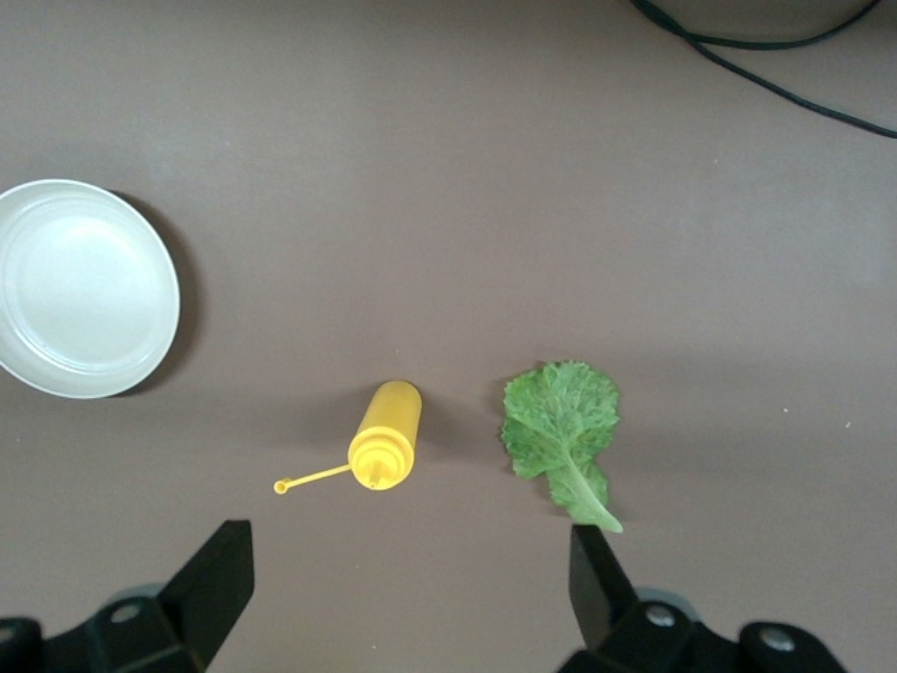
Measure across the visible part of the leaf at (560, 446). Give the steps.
True size ≈ 13.5 cm
Opposite edges: (559, 363), (562, 505)
Size in pixels = sqrt((562 - 559)^2 + (505 - 363)^2) = 142 px
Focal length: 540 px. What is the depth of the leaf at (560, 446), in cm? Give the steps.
Distance = focal length * true size / size in pixels = 540 * 13.5 / 142 = 51.3 cm
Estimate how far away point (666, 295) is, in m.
0.502
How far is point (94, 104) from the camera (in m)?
0.486
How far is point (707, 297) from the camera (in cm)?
50.1
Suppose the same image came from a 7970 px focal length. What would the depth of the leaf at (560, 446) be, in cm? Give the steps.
Distance = focal length * true size / size in pixels = 7970 * 13.5 / 142 = 757.7 cm
